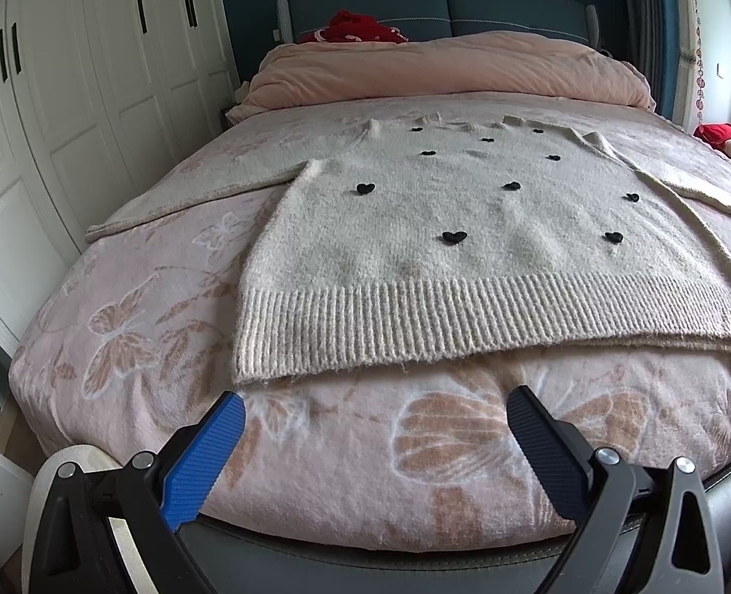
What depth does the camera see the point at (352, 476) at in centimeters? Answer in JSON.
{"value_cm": 13.9}
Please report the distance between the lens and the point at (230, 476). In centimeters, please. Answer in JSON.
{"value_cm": 14.3}
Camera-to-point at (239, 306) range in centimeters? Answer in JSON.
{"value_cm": 20.2}
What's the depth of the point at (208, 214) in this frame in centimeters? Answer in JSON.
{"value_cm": 36.1}
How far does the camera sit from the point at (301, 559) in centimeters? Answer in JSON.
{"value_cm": 12.6}
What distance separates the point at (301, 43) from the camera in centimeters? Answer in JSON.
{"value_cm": 110.6}
